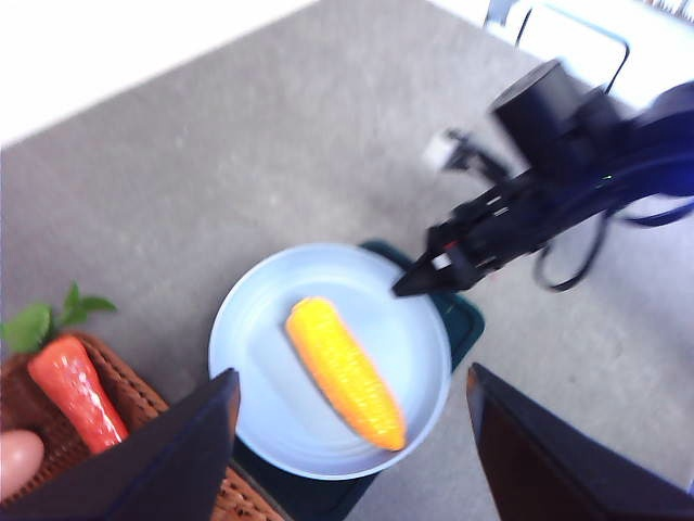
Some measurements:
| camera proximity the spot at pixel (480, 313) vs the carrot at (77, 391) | carrot at (77, 391) |
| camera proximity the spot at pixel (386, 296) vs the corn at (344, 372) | corn at (344, 372) |
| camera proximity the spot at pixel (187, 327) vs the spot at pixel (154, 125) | spot at pixel (187, 327) |
